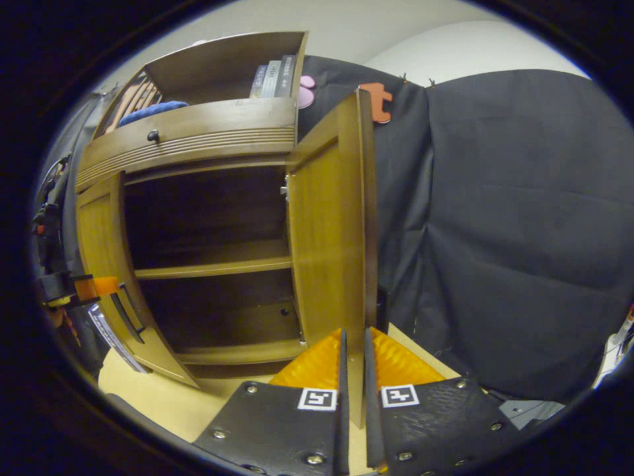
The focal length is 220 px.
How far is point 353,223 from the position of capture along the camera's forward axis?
0.130 meters

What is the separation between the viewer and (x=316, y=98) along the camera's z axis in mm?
747

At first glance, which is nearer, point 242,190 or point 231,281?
point 242,190

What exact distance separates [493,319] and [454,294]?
236 mm

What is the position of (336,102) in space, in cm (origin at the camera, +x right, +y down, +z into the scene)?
(5.8, -68.5, 76.5)

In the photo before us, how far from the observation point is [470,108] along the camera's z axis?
0.579 meters

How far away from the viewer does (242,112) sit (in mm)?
313

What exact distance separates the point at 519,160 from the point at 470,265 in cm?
52.9

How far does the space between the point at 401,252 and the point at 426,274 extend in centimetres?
21.1

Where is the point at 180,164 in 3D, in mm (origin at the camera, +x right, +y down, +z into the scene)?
(-253, -149, 303)

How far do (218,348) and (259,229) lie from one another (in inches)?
16.16

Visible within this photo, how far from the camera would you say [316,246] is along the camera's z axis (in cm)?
23.1

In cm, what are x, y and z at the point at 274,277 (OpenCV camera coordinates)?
(-15.4, 15.6, 73.1)

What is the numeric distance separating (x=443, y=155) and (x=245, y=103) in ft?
2.837

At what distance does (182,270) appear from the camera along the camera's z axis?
35.5 cm

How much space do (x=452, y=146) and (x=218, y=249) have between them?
100.7 centimetres

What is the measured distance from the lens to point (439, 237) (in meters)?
0.850

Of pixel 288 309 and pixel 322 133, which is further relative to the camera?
pixel 288 309

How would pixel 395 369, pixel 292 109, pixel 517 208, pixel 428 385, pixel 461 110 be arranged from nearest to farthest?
1. pixel 428 385
2. pixel 395 369
3. pixel 292 109
4. pixel 517 208
5. pixel 461 110

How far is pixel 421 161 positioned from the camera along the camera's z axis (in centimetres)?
85.8

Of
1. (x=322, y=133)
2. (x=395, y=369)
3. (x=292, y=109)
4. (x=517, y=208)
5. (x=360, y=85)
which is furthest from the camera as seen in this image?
(x=360, y=85)

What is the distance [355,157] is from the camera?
0.382 feet

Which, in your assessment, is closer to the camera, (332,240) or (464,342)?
(332,240)
